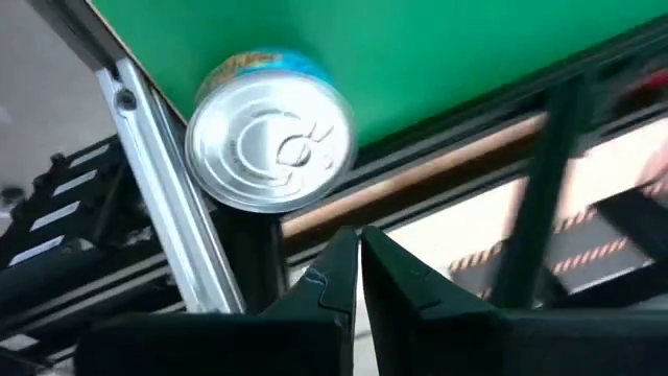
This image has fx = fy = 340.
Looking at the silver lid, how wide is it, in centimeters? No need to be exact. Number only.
9
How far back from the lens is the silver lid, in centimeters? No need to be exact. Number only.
18
